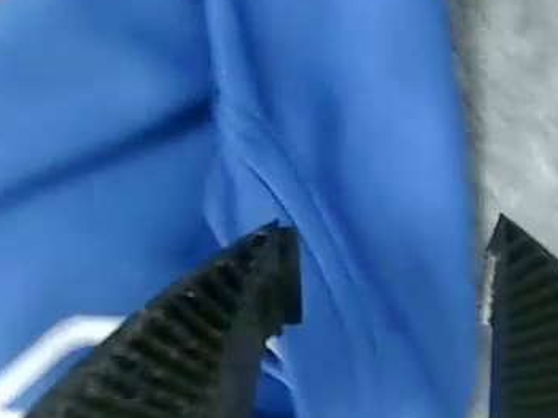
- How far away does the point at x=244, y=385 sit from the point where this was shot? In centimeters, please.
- It's about 11.2 cm away.
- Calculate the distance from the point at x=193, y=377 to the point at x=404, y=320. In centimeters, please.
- About 7.9 cm.
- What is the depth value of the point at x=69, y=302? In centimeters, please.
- Around 16.7 cm.
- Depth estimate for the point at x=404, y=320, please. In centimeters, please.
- Approximately 16.7 cm.
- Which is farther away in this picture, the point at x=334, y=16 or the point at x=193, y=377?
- The point at x=334, y=16 is farther.
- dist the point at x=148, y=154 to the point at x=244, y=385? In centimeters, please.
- About 7.0 cm.
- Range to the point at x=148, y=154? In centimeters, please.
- Roughly 16.5 cm.
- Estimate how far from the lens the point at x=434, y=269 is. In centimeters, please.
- About 16.5 cm from the camera.
